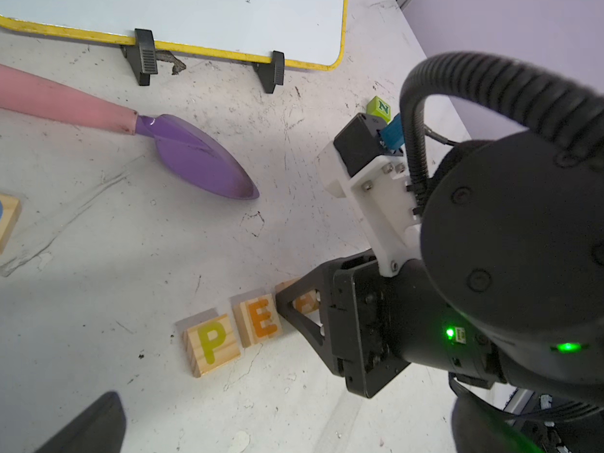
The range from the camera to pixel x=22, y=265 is 19 cm.
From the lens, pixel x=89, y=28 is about 24 cm away.
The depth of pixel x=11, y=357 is 17 cm.
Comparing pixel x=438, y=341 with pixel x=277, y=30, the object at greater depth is pixel x=277, y=30.
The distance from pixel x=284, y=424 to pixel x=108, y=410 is 18 cm.
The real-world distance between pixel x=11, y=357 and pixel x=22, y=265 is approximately 5 cm.
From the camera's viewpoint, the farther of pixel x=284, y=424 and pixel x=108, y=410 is pixel x=284, y=424.
